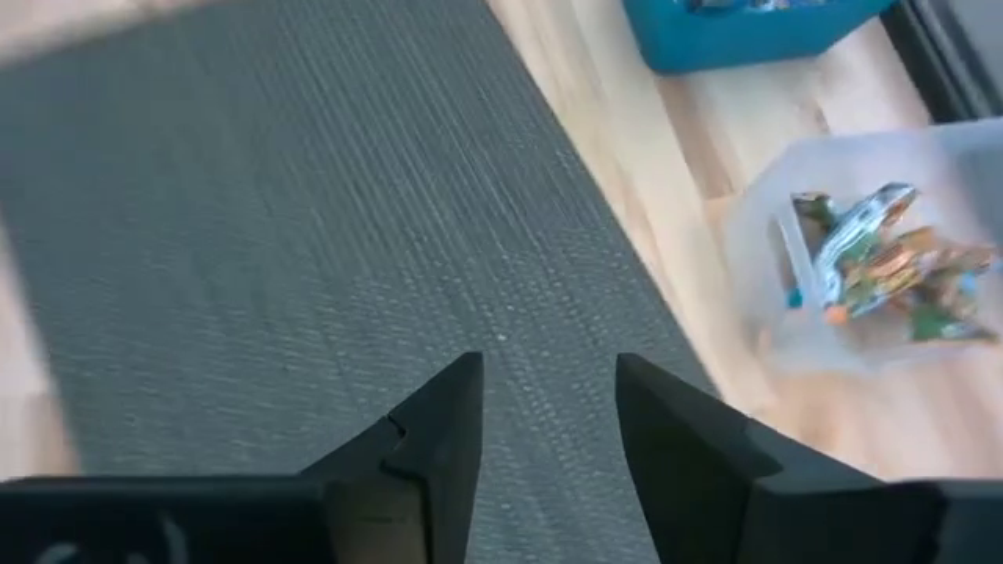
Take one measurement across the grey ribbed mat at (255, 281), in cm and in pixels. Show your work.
Real size ≈ 38.9 cm
Edge pixels: (24, 281), (651, 281)
Size in the image = 651 - 24 = 627 px
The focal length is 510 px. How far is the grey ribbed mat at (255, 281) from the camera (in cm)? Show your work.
Depth = focal length · real size / size in the image = 510 · 38.9 / 627 = 31.6 cm
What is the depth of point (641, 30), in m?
0.385
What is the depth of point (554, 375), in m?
0.323
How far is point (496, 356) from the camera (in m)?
0.322
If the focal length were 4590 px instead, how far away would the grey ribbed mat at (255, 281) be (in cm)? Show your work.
Depth = focal length · real size / size in the image = 4590 · 38.9 / 627 = 284.8 cm
